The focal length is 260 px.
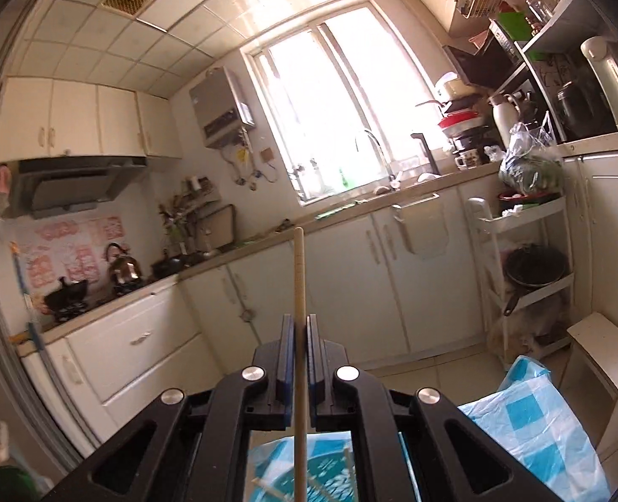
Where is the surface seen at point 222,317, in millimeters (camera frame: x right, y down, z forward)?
(-489, 374, 1383)

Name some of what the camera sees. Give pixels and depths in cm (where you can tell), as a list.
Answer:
- single wooden chopstick [298,273]
- turquoise perforated holder [326,484]: 16.7 cm

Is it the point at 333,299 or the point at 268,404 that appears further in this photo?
the point at 333,299

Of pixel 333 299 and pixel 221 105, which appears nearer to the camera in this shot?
pixel 333 299

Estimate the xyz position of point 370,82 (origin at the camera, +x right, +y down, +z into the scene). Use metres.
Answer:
(0.439, -1.185, 1.513)

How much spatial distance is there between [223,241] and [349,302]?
1067mm

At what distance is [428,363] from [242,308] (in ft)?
3.209

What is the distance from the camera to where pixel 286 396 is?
7.0cm

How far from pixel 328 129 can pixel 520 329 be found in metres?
1.608

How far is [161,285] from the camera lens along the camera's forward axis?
129.0 cm

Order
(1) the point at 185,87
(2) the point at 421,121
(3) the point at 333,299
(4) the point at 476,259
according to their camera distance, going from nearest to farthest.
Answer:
(4) the point at 476,259
(3) the point at 333,299
(2) the point at 421,121
(1) the point at 185,87

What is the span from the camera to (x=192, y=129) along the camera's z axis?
1.844 meters

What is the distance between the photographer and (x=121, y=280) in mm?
1265

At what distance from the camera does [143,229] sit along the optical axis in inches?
72.54

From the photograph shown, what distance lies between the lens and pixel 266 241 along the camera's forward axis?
3.961 ft

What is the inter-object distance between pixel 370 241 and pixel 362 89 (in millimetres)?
1196

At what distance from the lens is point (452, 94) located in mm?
1071

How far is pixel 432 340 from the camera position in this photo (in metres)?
1.040
